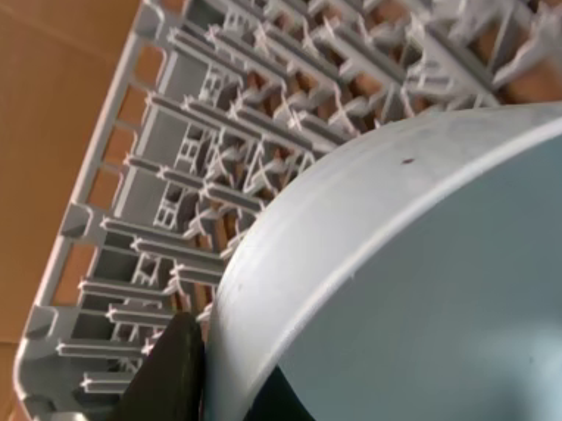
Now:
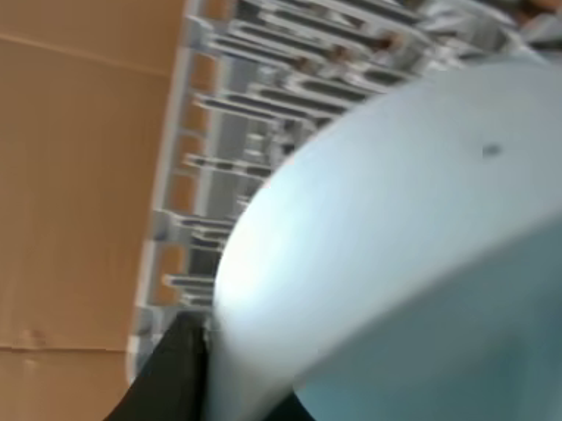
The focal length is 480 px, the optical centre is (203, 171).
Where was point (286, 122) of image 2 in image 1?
[231, 138]
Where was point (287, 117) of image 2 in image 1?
[234, 132]
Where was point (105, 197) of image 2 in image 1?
out of view
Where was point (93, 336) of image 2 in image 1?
out of view
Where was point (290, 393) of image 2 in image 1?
on the gripper
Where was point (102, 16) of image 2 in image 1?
out of view
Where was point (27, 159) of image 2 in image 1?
out of view
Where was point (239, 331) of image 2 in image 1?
on the gripper
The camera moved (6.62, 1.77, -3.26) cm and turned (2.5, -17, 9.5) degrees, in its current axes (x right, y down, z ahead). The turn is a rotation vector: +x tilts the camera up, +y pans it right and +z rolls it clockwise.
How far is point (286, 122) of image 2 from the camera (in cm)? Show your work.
Same point in image 1: (231, 138)
Lens distortion: small
Without the rotation = (231, 138) rotated by (-2.5, 17, -9.5) degrees = (375, 141)
Disparity in x = 375 - 286 = 89 px
Pixels from centre = 375 - 203 = 172 px
Depth = (focal length * move right - pixels from centre * move ahead) / disparity = (480 * 6.62 - 172 * (-3.26)) / 89 = (3177.6 - (-560.72)) / 89 = 3738.32 / 89 = 42.0 cm
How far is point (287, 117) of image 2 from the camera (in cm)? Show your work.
Same point in image 1: (234, 132)
Lens distortion: small
Without the rotation = (234, 132) rotated by (-2.5, 17, -9.5) degrees = (378, 134)
Disparity in x = 378 - 287 = 91 px
Pixels from centre = 378 - 203 = 175 px
Depth = (focal length * move right - pixels from centre * move ahead) / disparity = (480 * 6.62 - 175 * (-3.26)) / 91 = (3177.6 - (-570.5)) / 91 = 3748.1 / 91 = 41.2 cm
